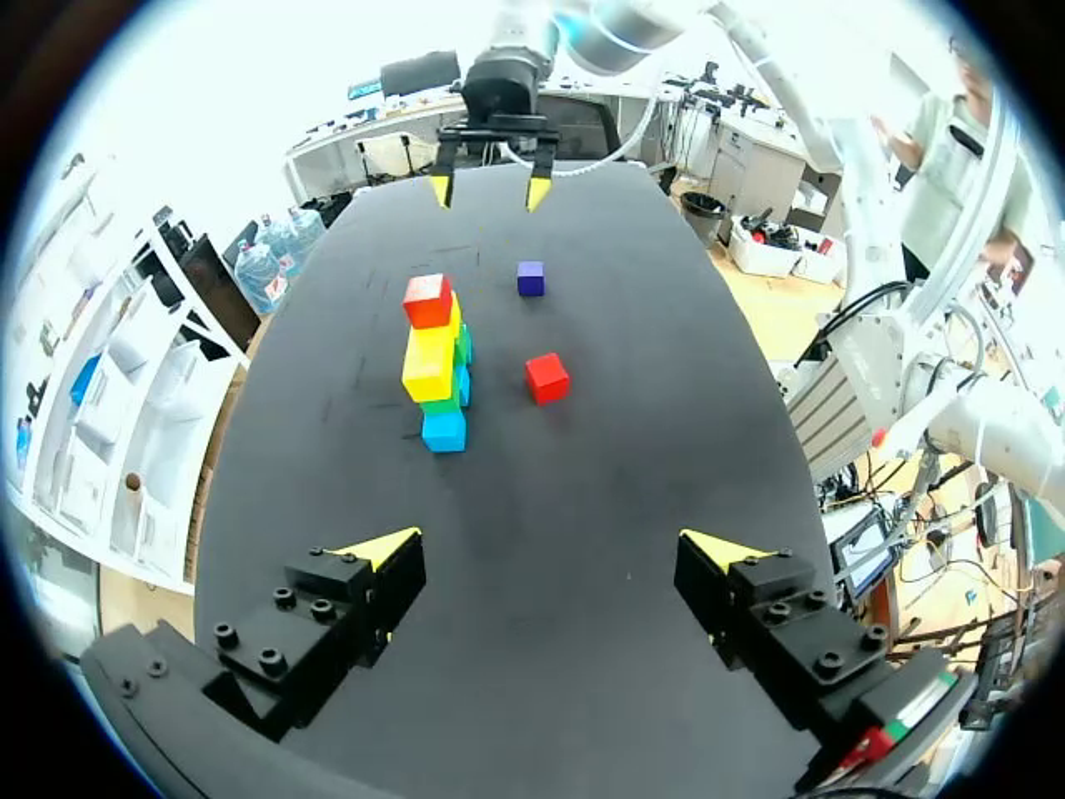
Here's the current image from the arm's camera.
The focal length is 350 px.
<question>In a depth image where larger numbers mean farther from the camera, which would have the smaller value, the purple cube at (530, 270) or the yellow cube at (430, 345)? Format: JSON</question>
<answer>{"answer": "the yellow cube"}</answer>
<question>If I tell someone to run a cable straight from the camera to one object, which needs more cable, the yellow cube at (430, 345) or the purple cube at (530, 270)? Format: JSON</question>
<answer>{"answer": "the purple cube"}</answer>
